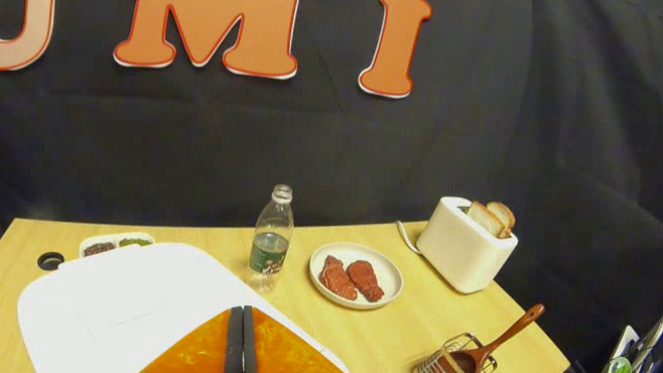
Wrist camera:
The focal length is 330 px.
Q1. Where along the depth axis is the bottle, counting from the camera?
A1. 48.0 cm

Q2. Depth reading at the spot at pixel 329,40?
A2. 58.5 cm

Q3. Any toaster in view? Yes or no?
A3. yes

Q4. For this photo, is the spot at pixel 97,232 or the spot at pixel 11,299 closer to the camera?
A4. the spot at pixel 11,299

